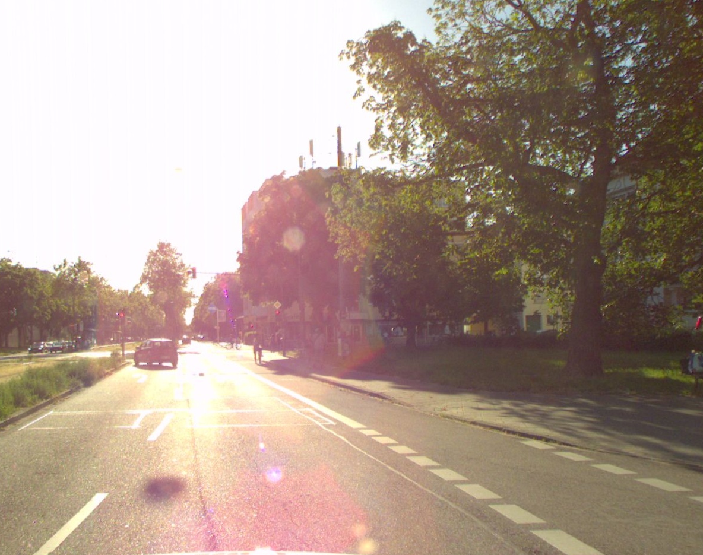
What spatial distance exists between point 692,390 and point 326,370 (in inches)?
521

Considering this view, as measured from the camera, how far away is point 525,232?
1640 centimetres

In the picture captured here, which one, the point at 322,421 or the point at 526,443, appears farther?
the point at 322,421

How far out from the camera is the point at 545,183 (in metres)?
13.8

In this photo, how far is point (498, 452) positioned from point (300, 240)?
3301cm

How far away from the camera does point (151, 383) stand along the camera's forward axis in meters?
17.7

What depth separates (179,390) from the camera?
15.6 meters

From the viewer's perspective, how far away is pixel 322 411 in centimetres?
1137

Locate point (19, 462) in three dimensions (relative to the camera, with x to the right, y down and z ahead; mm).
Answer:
(-4013, 2185, 6149)

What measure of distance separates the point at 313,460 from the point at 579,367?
1184 centimetres

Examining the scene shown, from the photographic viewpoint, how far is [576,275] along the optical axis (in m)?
15.7

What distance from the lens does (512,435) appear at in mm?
8812

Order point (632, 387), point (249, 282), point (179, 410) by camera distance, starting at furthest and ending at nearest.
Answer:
point (249, 282), point (632, 387), point (179, 410)

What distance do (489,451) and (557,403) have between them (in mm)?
4644

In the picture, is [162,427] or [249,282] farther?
[249,282]

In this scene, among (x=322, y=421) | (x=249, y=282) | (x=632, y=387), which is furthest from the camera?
(x=249, y=282)

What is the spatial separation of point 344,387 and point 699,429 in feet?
30.9

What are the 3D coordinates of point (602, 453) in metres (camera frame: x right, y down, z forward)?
(2.96, 2.15, 7.69)

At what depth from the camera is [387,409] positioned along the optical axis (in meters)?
11.7

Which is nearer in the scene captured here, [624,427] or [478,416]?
[624,427]

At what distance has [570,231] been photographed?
51.6ft

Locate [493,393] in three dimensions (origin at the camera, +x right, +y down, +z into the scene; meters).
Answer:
(3.01, 2.60, 13.71)

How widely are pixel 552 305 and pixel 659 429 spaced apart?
1468 cm
